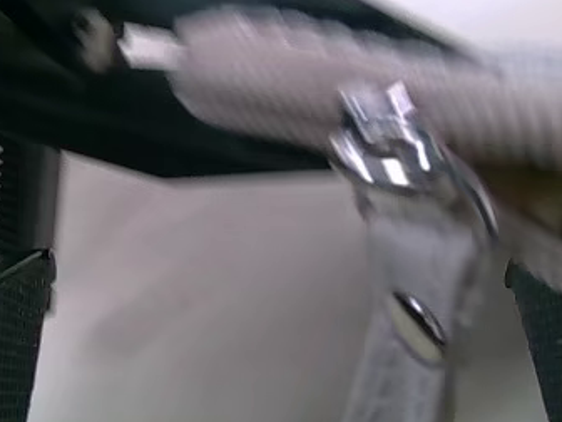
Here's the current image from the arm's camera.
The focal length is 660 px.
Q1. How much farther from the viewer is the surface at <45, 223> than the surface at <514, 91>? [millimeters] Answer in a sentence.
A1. Depth-wise, the surface at <45, 223> exceeds the surface at <514, 91> by 59mm.

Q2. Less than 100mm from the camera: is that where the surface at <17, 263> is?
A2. yes

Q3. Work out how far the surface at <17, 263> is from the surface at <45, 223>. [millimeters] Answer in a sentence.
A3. The real-world distance between the surface at <17, 263> and the surface at <45, 223> is approximately 38mm.

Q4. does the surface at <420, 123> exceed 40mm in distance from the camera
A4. yes

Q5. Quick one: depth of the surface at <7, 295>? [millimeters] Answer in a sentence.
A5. In camera coordinates, the surface at <7, 295> has a depth of 77mm.

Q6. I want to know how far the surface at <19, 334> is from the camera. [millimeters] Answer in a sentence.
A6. Seen from the camera, the surface at <19, 334> lies at a depth of 80mm.

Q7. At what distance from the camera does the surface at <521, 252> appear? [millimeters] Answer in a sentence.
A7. The depth of the surface at <521, 252> is 70mm.

